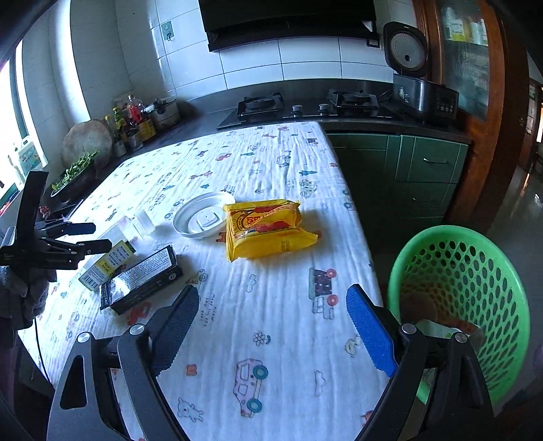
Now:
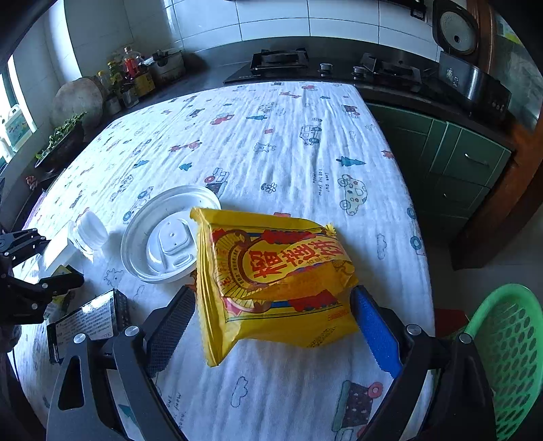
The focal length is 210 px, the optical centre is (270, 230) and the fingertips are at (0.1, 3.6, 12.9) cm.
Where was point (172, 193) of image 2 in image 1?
[202, 197]
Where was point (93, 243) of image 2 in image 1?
[147, 228]
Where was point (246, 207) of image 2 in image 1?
[247, 200]
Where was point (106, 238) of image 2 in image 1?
[153, 229]
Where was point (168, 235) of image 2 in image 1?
[203, 217]
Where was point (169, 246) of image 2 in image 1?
[205, 222]
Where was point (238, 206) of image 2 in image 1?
[242, 201]
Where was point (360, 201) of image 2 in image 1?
[312, 190]
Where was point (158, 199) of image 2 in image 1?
[193, 201]
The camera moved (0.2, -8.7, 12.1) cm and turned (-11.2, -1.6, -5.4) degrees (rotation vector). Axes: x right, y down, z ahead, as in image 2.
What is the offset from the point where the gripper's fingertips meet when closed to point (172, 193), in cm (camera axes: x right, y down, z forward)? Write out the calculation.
Match in image 1: (202, 197)
Lens distortion: small
With the camera's turn undone = (202, 197) rotated by (11.2, 1.6, 5.4) degrees = (210, 147)
Shift in y = 147 - 193 = -46 px
Pixels from centre = 147 - 230 = -83 px
Depth = (focal length * move down - pixels from centre * move ahead) / shift = (210 * (-8.7) - (-83) * 12.1) / (-46) = (-1827 - (-1004.3)) / (-46) = -822.7 / (-46) = 17.9 cm
Right of the camera: about -9.2 cm
Down from the camera: about -3.5 cm
From the fingertips = (right, down, depth) - fingertips = (-9.2, -3.5, 17.9) - (0.1, 3.6, 12.9) = (-9.3, -7.1, 5.0) cm
Would closing now pinch that exact spot? no
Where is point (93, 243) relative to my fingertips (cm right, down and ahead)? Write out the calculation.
Match in image 1: (147, 228)
Lens distortion: too large to triangulate
Depth by eye: about 15.1 cm
Right of the camera: about -17.5 cm
Down from the camera: about 1.2 cm
From the fingertips = (right, down, depth) - fingertips = (-17.5, 1.2, 15.1) - (0.1, 3.6, 12.9) = (-17.6, -2.4, 2.2) cm
Would closing now pinch that exact spot? no
